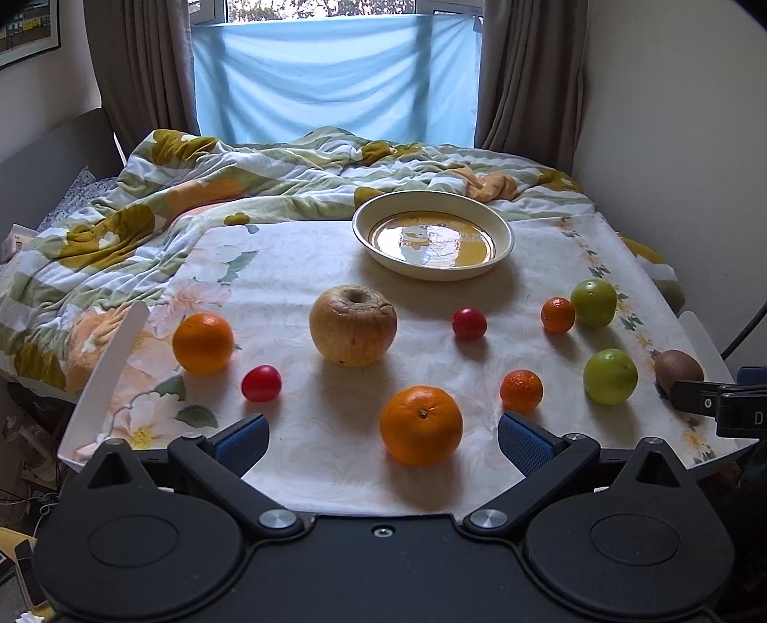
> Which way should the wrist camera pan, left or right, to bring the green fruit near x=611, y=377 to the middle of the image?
right
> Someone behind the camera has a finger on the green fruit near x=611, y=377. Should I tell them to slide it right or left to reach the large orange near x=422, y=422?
left
